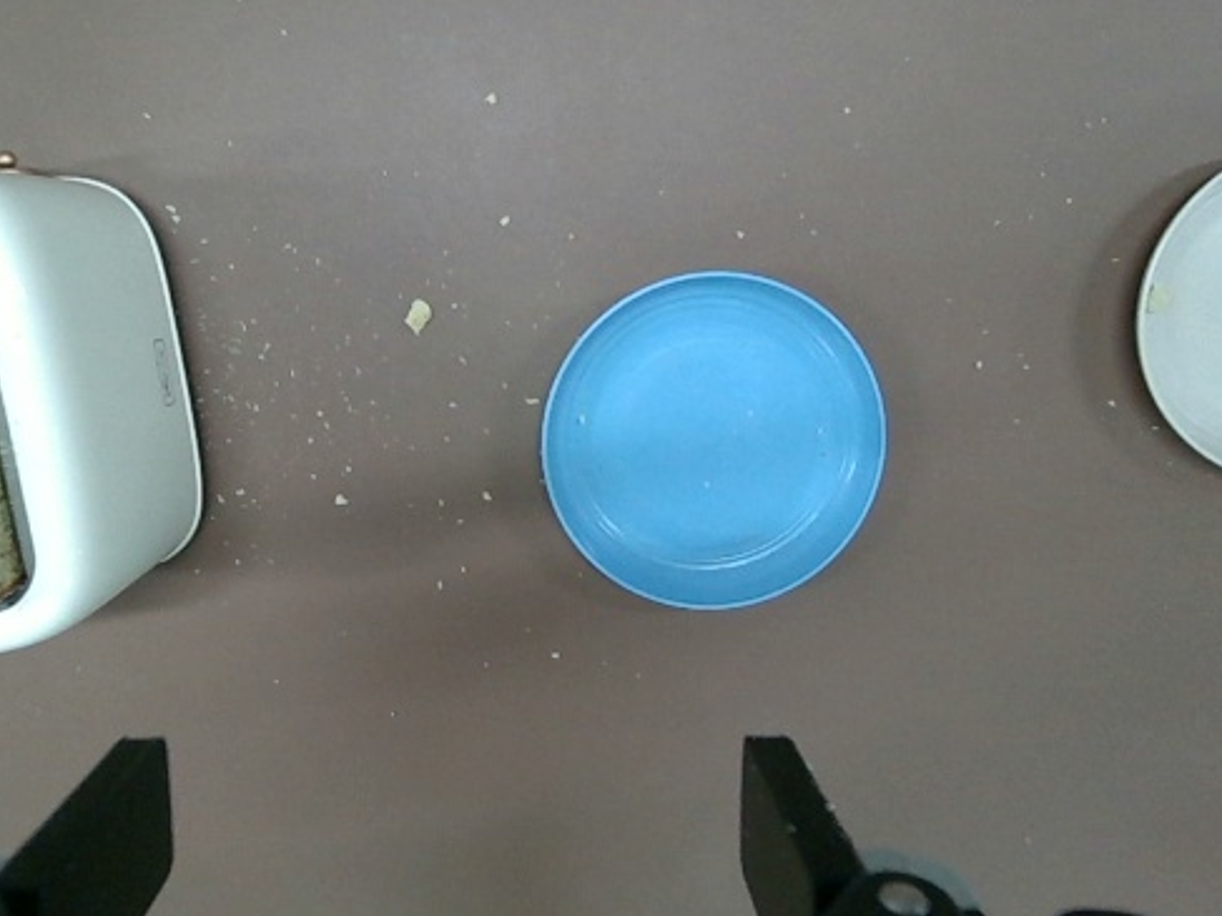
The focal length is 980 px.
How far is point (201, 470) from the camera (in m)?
0.579
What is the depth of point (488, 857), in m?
0.624
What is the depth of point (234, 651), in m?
0.607
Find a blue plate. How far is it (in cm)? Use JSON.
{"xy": [716, 410], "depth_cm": 57.6}
